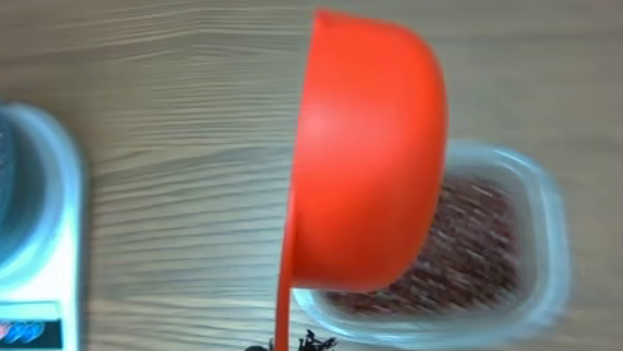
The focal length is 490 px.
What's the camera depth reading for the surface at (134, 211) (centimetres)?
~40 centimetres.
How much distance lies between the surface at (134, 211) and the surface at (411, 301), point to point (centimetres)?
~23 centimetres.
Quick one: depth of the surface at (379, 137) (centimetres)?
~10 centimetres.
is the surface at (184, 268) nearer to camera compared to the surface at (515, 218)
Nope.
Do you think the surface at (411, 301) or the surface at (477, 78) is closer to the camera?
The surface at (411, 301).
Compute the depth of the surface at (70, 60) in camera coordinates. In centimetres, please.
~43 centimetres.
